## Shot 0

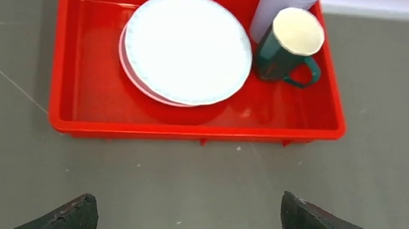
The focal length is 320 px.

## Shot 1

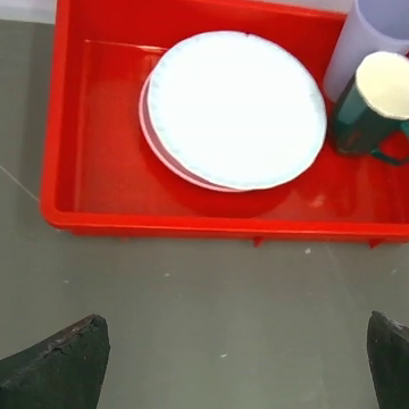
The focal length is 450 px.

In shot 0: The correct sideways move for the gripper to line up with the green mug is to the right.
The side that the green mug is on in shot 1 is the right.
